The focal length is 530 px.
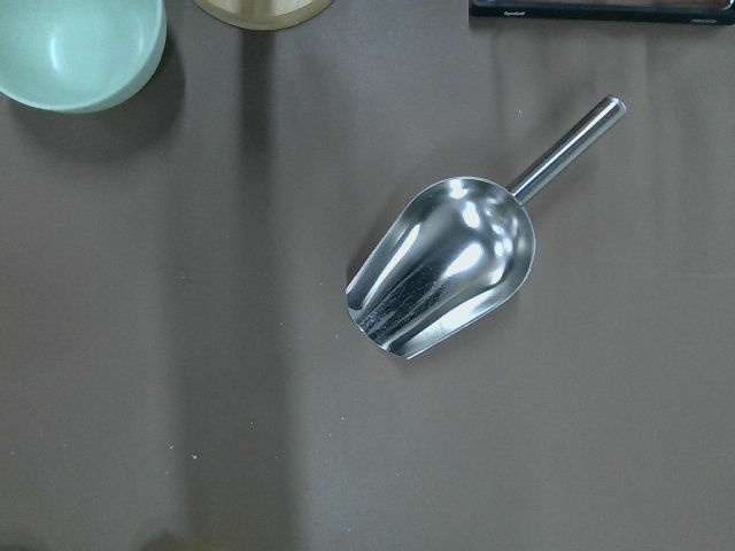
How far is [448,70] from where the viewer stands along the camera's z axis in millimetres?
410

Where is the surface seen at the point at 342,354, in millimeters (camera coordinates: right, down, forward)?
(-20, 62, 410)

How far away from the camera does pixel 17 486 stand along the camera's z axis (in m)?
0.41

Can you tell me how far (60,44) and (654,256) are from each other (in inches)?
18.83

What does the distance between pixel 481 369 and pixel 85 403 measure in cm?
30.6

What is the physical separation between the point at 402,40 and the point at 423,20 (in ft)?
0.07

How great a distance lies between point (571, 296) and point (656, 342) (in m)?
0.08

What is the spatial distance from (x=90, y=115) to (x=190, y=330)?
182 mm

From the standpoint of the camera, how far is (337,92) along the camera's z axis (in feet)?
1.34

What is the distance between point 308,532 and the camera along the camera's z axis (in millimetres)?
411

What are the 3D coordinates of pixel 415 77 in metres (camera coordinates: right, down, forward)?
(0.036, -0.152, 0.410)

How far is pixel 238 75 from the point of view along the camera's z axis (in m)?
0.41

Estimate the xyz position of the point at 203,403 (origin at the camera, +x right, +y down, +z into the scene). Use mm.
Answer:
(-127, 100, 409)

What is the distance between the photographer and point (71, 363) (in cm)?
40.7

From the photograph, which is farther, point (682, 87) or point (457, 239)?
point (682, 87)

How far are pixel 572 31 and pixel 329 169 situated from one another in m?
0.22

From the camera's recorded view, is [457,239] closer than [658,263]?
Yes

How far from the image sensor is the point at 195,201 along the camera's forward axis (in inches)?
16.05

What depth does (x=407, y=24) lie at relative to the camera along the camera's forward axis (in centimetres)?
41.0

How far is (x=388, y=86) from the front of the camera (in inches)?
16.13
